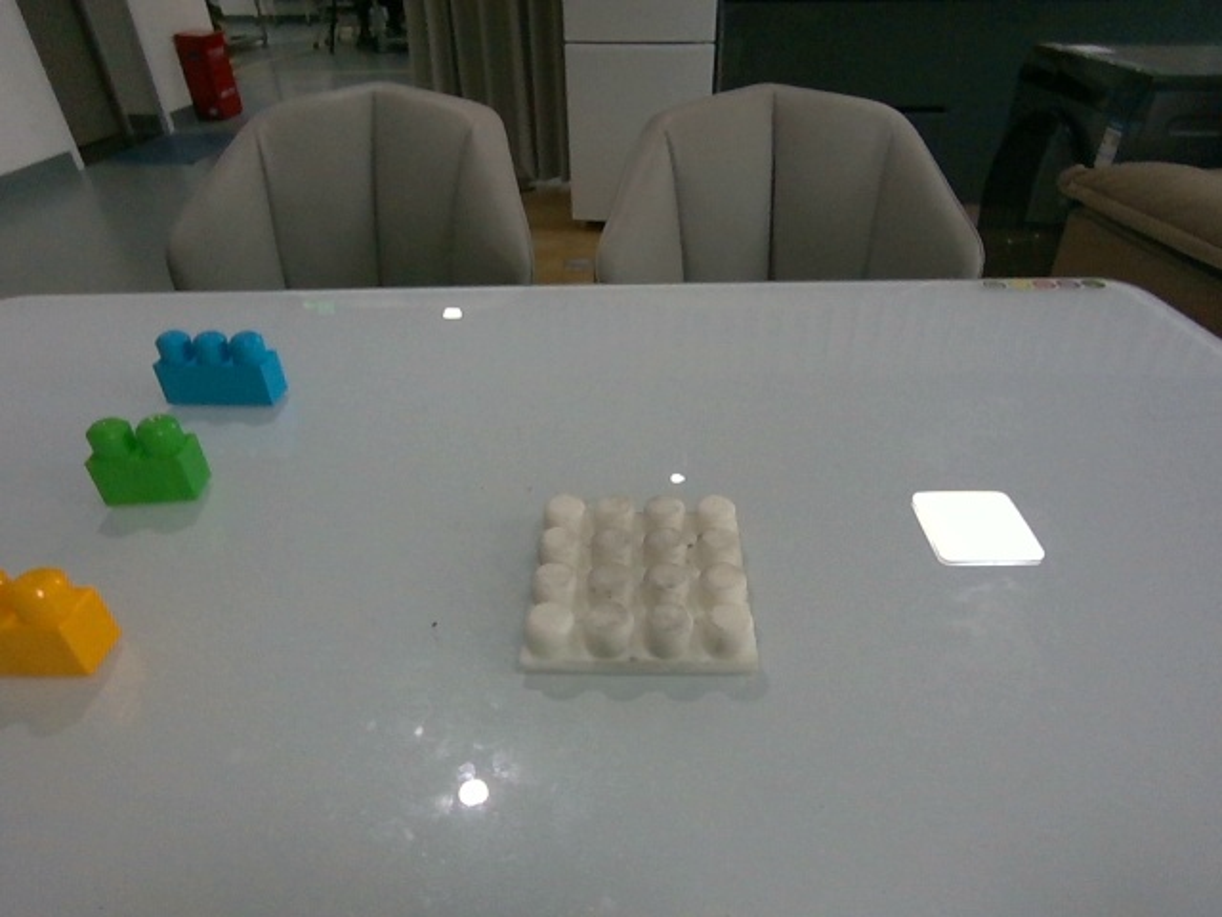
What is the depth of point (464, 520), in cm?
50.6
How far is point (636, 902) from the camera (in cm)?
31.1
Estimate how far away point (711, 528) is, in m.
0.461
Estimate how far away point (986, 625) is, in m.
0.427
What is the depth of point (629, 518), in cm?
47.0
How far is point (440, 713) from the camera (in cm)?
38.7
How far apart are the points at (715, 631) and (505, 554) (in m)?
0.154
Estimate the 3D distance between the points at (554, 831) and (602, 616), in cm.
11.0
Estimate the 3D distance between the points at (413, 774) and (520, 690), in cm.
6.8
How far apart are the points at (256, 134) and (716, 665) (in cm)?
95.3
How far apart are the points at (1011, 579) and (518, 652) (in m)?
0.300
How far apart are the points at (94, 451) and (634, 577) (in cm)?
38.0
